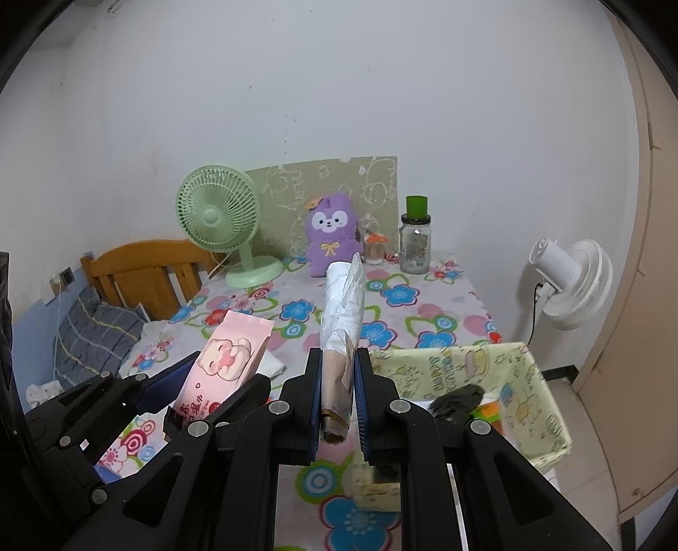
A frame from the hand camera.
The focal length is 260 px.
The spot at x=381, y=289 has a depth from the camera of 578 mm.
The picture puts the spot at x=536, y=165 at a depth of 544 mm.
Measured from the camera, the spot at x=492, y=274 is 742 mm away.
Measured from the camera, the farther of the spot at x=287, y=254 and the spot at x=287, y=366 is the spot at x=287, y=254.
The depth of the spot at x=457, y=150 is 579 mm.
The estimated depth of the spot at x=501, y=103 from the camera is 477 mm.
